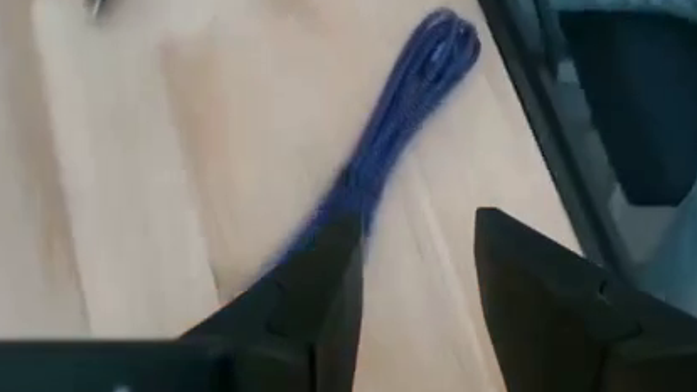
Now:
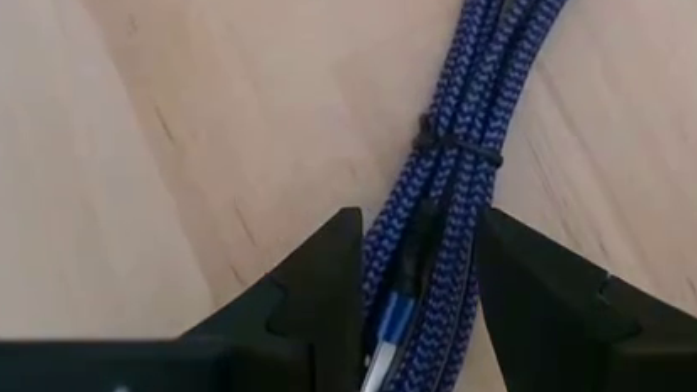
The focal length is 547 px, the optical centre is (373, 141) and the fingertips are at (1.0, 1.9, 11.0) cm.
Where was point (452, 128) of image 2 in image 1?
[359, 171]
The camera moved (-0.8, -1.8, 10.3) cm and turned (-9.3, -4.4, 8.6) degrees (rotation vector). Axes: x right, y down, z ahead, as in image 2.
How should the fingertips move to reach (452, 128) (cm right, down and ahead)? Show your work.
Same point in image 1: (359, 171)
Lens distortion: small
Without the rotation = (359, 171) rotated by (9.3, 4.4, -8.6) degrees = (399, 81)
Parallax in x = 399 - 452 = -53 px
Pixels from centre = 399 - 373 = 26 px
Depth = (focal length · move right - pixels from centre · move ahead) / parallax = (547 · (-0.8) - 26 · 10.3) / (-53) = (-437.6 - 267.8) / (-53) = -705.4 / (-53) = 13.3 cm
Right of the camera = (x - centre x) · depth / focal length = (452 - 373) · 13.3 / 547 = 1.9 cm
Down from the camera = (y - centre y) · depth / focal length = (128 - 141) · 13.3 / 547 = -0.3 cm
Offset = (right, down, depth) - fingertips = (1.9, -0.3, 13.3) - (1.0, 1.9, 11.0) = (0.9, -2.2, 2.3) cm
Would closing now pinch that exact spot? no
